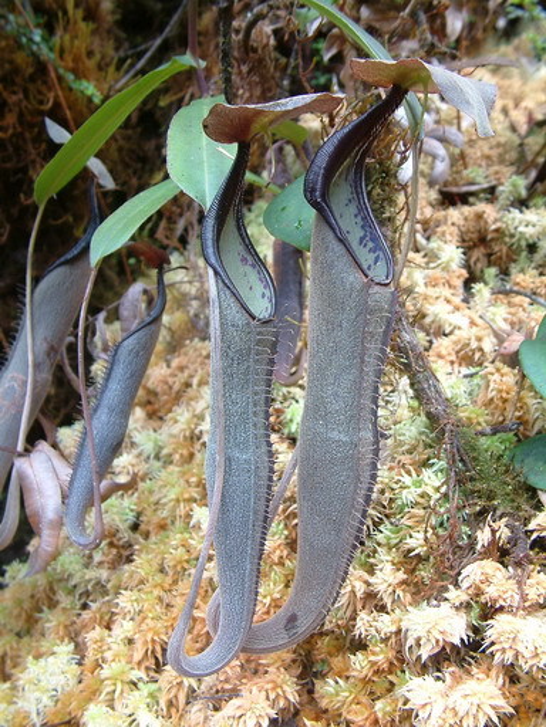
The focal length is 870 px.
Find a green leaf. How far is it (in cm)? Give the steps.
Position in the image: (100, 129)
Endpoints: (34, 193), (188, 56)
Size in pixels = √((188 - 34)² + (193 - 56)²) = 206 px
Physical size ≈ 8.7 cm
Distance from the camera = focal length · physical size / size in pixels = 870 · 8.7 / 206 = 36.7 cm
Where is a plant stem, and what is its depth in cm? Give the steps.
Position in the image: (87, 413)
Endpoints: (93, 269), (95, 547)
Size in pixels = √((95 - 93)² + (547 - 269)²) = 278 px
Physical size ≈ 11.2 cm
Distance from the camera = focal length · physical size / size in pixels = 870 · 11.2 / 278 = 35.1 cm
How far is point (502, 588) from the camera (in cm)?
31.4
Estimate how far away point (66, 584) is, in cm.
44.5
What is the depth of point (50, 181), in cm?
38.4
